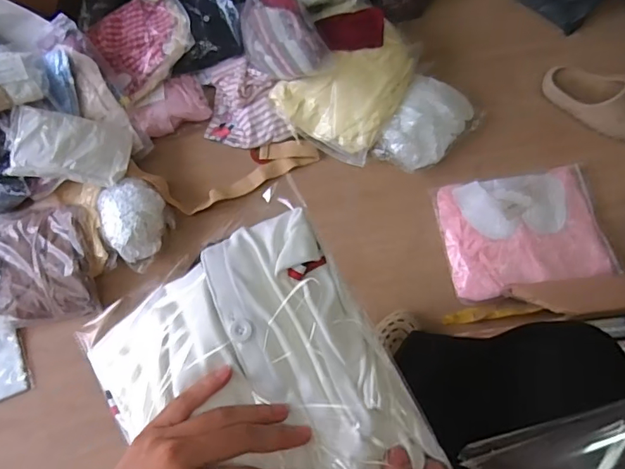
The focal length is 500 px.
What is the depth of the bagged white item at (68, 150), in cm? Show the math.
Edges: (8, 139), (131, 155)
Physical size ≈ 25.0 cm
Size in the image = √((131 - 8)² + (155 - 139)²) = 124 px
Depth = focal length × physical size / size in the image = 500 × 25.0 / 124 = 100.8 cm
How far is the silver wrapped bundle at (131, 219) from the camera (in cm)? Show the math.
Edges: (100, 191), (160, 248)
Physical size ≈ 16.8 cm
Size in the image = √((160 - 100)² + (248 - 191)²) = 83 px
Depth = focal length × physical size / size in the image = 500 × 16.8 / 83 = 101.2 cm
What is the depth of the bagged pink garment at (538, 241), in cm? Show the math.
Edges: (444, 248), (595, 216)
Physical size ≈ 31.1 cm
Size in the image = √((595 - 444)² + (248 - 216)²) = 154 px
Depth = focal length × physical size / size in the image = 500 × 31.1 / 154 = 101.0 cm
